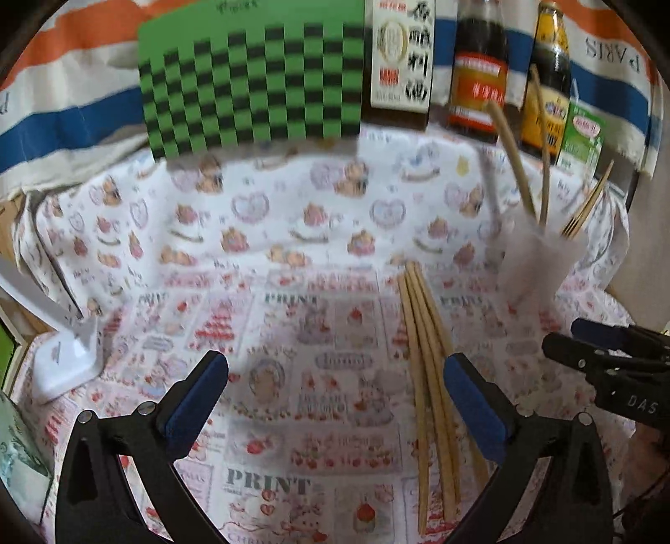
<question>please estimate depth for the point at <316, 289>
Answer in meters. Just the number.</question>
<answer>0.255</answer>
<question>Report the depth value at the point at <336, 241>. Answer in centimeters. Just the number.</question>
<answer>26.2</answer>
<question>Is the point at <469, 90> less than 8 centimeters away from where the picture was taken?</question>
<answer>No</answer>
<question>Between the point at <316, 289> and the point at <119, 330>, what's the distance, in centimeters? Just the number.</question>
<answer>24.3</answer>
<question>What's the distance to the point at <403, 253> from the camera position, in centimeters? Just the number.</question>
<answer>27.8</answer>
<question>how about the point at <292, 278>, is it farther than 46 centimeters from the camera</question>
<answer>No</answer>
